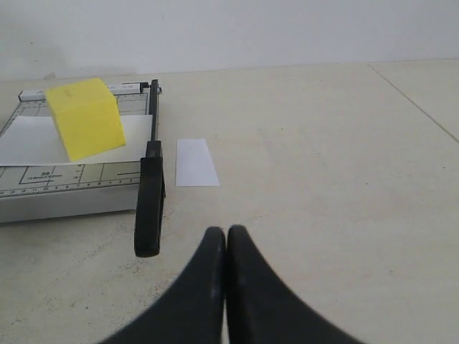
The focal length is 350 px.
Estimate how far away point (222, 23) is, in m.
0.615
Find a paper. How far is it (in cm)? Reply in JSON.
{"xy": [195, 168], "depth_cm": 42.4}
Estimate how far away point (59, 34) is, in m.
0.596
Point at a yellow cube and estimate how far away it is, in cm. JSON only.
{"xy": [83, 107], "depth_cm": 35.6}
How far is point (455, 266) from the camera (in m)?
0.309
